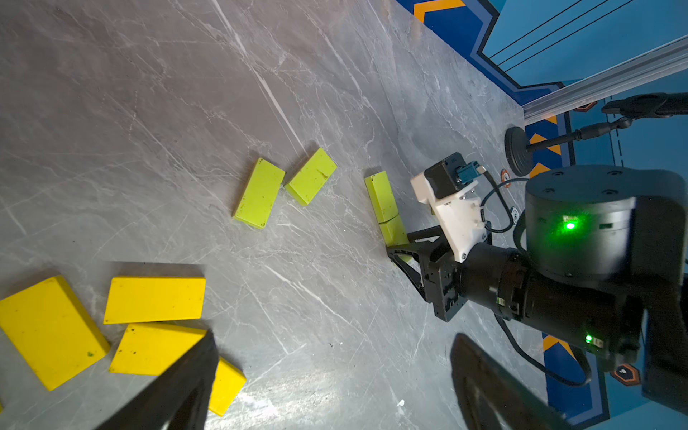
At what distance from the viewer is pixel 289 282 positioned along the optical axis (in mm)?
252

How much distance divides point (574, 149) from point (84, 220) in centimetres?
91.3

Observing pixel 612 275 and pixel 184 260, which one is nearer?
pixel 612 275

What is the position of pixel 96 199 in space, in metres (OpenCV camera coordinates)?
(-0.180, -0.008, 0.180)

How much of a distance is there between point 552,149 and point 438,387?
2.158 feet

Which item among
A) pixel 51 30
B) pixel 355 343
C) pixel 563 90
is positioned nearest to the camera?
pixel 51 30

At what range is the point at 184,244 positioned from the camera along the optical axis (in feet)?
0.679

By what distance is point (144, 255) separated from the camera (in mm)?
191

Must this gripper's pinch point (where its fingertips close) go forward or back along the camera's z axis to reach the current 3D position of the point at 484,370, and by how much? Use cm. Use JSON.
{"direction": "back", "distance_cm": 1.7}

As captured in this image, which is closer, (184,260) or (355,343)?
(184,260)

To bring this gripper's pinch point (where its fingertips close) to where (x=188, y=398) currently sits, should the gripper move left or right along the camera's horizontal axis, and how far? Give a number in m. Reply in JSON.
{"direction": "left", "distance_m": 0.046}

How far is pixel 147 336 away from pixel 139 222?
0.081m

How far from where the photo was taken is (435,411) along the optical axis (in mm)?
343

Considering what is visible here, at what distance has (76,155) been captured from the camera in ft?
0.583

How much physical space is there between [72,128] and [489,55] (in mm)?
693

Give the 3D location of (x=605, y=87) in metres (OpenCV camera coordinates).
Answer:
(0.624, -0.268, 0.557)

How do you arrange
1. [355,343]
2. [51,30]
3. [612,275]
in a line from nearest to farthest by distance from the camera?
[612,275]
[51,30]
[355,343]

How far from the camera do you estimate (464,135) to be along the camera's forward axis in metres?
0.474

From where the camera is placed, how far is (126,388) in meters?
0.177

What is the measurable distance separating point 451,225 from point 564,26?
1.701ft

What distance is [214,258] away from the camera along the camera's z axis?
21.8 centimetres

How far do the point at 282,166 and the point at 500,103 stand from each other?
588mm

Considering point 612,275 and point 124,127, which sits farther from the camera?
point 124,127

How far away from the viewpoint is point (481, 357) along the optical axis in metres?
0.081

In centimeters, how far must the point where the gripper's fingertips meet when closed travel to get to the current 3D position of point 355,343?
21.6

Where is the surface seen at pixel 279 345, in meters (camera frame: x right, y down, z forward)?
(-0.056, 0.125, 0.239)

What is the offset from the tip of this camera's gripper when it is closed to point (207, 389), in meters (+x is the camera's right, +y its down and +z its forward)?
(-0.045, 0.008, -0.010)
